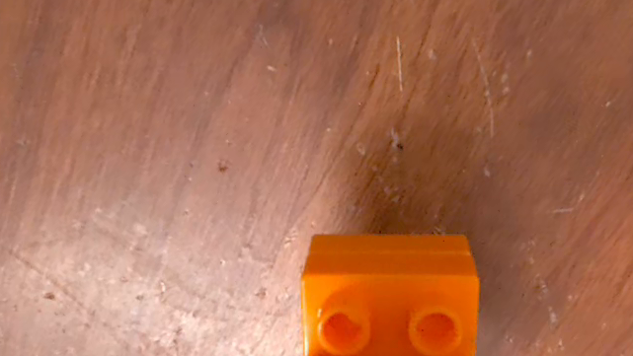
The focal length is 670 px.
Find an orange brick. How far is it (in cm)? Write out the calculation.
Position in the image: (388, 291)
Edges: (302, 298), (477, 300)
Size in the image = sqrt((477 - 302)**2 + (300 - 298)**2) = 175 px
Actual size ~ 3.2 cm
Depth = focal length * actual size / size in the image = 670 * 3.2 / 175 = 12.3 cm
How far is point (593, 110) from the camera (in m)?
0.148
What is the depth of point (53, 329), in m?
0.165
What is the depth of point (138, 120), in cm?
14.8
